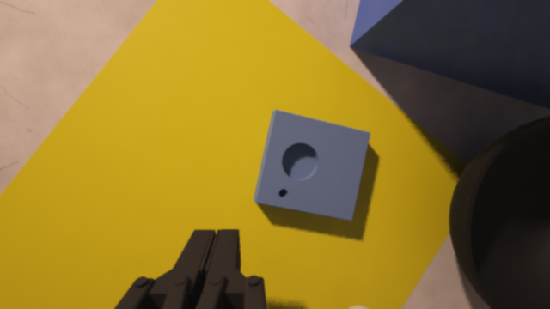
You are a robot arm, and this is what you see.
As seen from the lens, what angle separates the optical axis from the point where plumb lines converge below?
9 deg
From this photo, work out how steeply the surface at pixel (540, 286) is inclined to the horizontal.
54 deg
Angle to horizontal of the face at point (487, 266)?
38 deg
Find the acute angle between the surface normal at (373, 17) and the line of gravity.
90 deg
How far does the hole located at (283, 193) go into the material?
0.9 cm
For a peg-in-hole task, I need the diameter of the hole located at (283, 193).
0.6 cm
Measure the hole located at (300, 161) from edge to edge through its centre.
2.5 cm
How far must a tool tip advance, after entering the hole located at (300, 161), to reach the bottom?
0.8 cm
